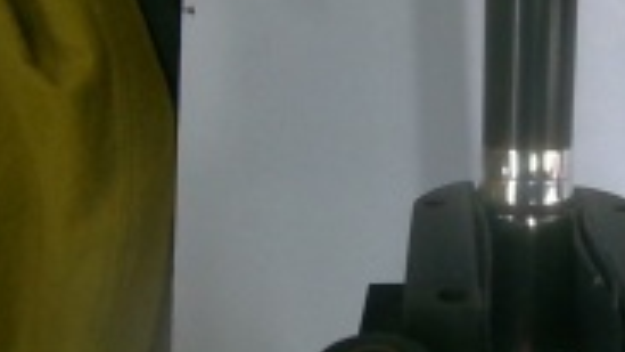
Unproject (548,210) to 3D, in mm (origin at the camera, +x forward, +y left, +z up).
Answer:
(85, -28, -4)

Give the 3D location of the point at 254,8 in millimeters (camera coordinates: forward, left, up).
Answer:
(184, 13, 40)

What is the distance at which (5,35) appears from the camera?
26.5cm

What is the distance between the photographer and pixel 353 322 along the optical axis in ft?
0.554

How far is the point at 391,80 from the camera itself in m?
0.173

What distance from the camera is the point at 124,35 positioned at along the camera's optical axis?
0.919 feet

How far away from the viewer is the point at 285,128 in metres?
0.179

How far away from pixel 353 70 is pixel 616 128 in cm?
6.2

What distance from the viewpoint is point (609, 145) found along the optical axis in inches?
6.15

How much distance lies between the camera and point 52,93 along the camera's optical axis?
0.259 metres

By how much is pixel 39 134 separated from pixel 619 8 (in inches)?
7.28

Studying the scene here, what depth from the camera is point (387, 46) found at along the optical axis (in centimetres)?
17.4

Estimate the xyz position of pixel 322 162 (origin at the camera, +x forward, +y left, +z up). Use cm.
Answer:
(17.5, -0.3, 0.3)

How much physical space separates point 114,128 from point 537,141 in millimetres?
200

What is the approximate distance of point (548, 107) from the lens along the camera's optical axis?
0.082 meters

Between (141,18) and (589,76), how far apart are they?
0.183 m

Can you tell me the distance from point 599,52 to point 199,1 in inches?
3.77

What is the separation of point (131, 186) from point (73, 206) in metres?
0.018
